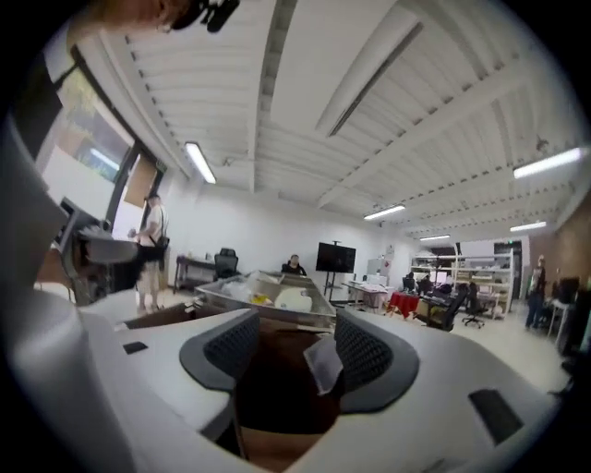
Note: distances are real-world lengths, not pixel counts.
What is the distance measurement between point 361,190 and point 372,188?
0.26 metres

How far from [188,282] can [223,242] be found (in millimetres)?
1239

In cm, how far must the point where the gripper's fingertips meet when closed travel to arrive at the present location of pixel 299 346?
31.7

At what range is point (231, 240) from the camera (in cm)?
324.5

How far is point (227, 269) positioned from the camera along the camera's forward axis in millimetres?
2575

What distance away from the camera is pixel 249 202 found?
346.2 centimetres

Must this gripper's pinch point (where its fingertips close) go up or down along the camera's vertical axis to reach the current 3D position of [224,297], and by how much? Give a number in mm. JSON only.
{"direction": "down", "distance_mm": 123}

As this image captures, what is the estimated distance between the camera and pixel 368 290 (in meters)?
2.90

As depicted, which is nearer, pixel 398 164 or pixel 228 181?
pixel 398 164

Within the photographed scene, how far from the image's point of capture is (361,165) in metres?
2.14

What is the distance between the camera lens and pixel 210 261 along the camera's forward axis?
2.54 m

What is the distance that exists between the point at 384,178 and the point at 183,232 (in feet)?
14.75

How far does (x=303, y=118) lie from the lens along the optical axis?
1.16 m

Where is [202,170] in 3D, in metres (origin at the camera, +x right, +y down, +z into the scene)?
(-1.665, -1.193, 2.043)

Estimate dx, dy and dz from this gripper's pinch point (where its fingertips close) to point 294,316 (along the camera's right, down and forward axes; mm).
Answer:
(-1, 170, 257)

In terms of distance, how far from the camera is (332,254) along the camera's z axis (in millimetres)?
3585

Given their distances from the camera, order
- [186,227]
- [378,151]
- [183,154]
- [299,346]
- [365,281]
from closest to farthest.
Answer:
[299,346]
[378,151]
[183,154]
[186,227]
[365,281]

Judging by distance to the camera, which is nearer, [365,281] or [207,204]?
[207,204]

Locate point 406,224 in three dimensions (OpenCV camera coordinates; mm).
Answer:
(4002, -471, 4288)

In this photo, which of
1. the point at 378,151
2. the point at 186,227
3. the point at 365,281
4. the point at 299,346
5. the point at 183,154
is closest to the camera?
the point at 299,346

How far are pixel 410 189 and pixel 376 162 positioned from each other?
1.46 metres

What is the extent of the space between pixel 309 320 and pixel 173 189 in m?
3.56

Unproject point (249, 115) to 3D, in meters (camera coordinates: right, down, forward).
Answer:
(-0.543, -1.407, 1.254)

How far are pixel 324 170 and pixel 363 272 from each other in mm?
3549

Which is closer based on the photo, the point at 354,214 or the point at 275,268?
the point at 275,268

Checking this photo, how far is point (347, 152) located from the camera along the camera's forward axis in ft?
6.30

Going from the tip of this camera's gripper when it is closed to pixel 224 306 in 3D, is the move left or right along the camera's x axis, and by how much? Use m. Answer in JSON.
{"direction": "left", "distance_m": 0.203}
